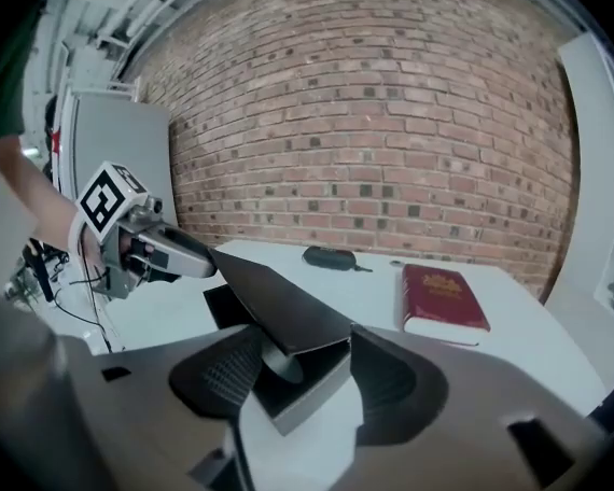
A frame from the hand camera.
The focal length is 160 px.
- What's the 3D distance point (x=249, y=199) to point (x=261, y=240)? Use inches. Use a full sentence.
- Going straight from point (x=249, y=199) to point (x=261, y=240) covers 7.6in.
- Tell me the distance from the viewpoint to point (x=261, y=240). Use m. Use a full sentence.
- The distance from the camera to point (x=261, y=240) is 0.737m.
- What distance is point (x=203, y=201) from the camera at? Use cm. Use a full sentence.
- Point (x=203, y=201) lies at roughly 76.8cm from the camera.
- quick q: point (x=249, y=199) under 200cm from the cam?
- yes
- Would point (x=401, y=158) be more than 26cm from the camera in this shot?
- yes
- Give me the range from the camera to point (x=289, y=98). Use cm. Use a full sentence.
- The estimated depth of point (x=289, y=98) from the camera is 48.9cm.
